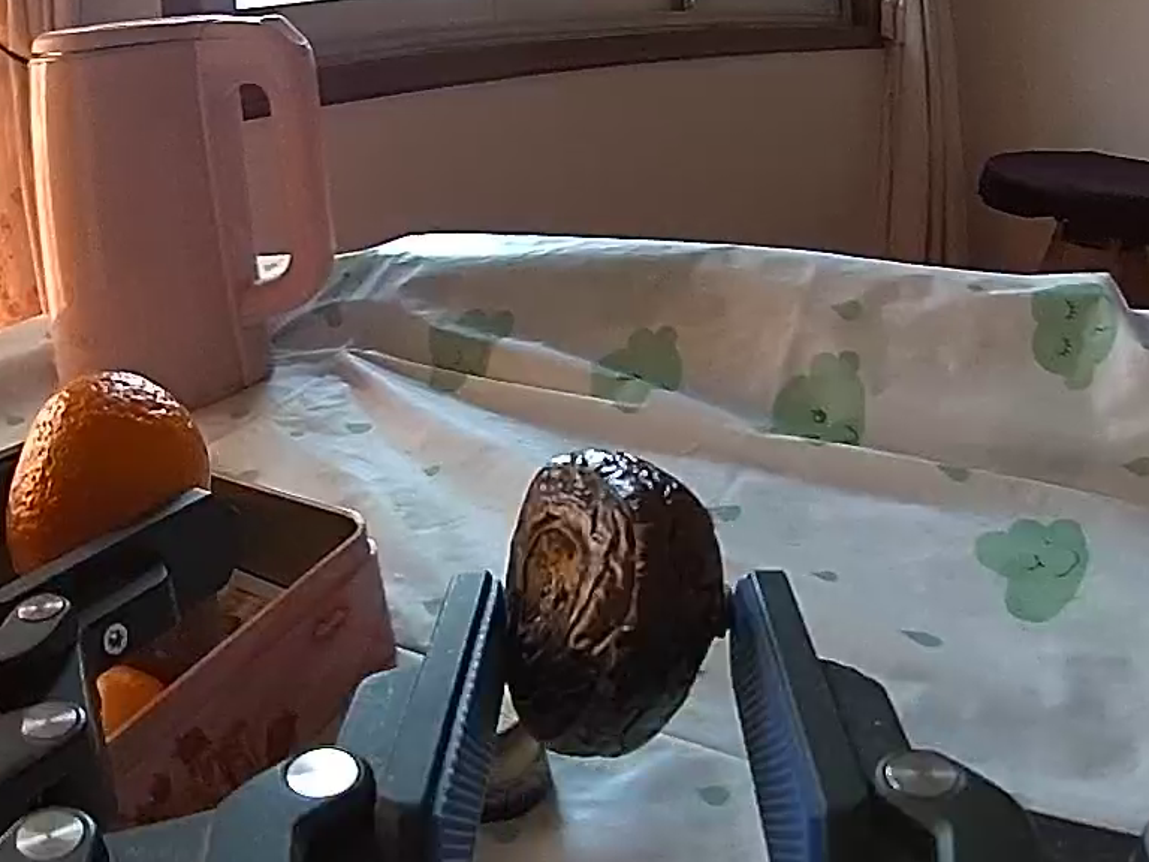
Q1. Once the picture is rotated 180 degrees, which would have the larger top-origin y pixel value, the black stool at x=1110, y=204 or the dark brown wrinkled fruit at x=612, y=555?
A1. The black stool.

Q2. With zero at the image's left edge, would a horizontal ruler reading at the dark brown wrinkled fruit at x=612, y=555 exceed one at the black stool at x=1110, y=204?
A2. No.

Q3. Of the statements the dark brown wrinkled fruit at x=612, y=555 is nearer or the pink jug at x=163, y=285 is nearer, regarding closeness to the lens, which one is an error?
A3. The pink jug is nearer.

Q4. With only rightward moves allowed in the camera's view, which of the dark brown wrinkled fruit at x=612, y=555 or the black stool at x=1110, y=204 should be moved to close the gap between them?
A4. The dark brown wrinkled fruit.

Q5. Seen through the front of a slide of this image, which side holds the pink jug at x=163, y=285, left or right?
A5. Left.

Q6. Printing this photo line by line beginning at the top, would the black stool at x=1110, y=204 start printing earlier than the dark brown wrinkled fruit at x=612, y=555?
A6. Yes.

